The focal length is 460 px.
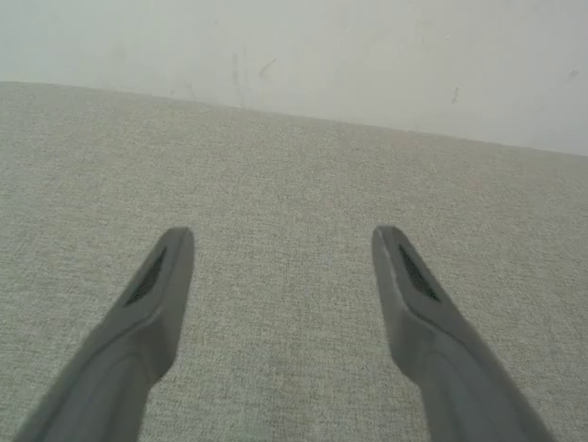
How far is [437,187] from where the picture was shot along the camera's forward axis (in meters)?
0.324

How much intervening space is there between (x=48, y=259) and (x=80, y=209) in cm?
4.2

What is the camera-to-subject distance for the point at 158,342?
82 mm

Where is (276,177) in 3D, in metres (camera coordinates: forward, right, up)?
(0.312, -0.013, 0.029)

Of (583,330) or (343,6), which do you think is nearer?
(583,330)

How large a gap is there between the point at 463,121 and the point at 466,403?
553 mm

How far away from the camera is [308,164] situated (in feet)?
1.095

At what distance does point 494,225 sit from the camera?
0.958 ft

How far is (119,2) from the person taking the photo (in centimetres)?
50.3

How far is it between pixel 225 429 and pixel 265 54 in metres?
0.445

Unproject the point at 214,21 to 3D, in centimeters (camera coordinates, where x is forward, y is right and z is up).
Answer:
(50.9, -9.2, 22.7)

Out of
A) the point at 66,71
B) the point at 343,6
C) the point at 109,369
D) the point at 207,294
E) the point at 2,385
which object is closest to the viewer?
the point at 109,369

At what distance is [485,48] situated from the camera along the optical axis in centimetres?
50.5

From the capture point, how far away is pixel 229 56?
0.536 meters

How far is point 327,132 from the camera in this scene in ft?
1.278

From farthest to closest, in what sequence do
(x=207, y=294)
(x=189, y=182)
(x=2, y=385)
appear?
(x=189, y=182), (x=207, y=294), (x=2, y=385)

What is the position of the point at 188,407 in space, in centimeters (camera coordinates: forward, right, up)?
(18.3, -4.0, -7.1)

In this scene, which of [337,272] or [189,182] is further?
[189,182]

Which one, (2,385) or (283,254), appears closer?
(2,385)

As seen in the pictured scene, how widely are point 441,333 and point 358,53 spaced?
496mm

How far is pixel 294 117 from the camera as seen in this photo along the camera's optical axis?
1.346 feet

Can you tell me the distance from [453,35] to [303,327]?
420mm

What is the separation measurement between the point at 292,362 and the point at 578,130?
535 mm
